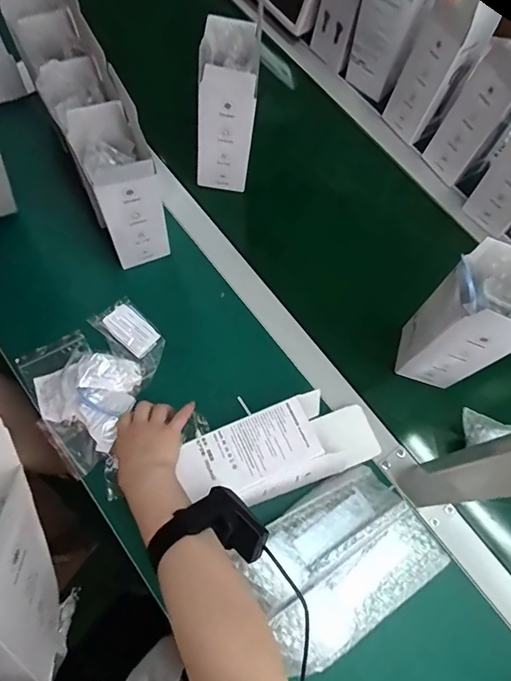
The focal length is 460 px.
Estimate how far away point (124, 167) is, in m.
0.525
